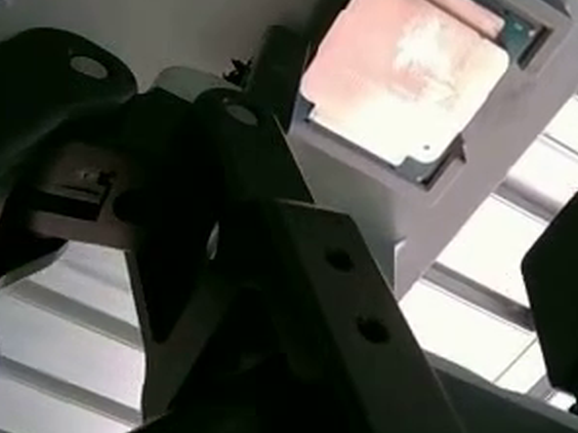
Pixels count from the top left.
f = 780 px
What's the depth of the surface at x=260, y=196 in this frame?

Around 3.8 in

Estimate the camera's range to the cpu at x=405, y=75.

Around 7.6 in

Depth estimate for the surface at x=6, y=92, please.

Around 3.8 in

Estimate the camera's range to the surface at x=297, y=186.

Around 4.1 in

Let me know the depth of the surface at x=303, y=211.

Around 3.7 in

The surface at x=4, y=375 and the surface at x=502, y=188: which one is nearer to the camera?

The surface at x=502, y=188

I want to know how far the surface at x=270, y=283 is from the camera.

Around 3.5 in

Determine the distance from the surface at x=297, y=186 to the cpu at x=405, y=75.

Around 3.9 in

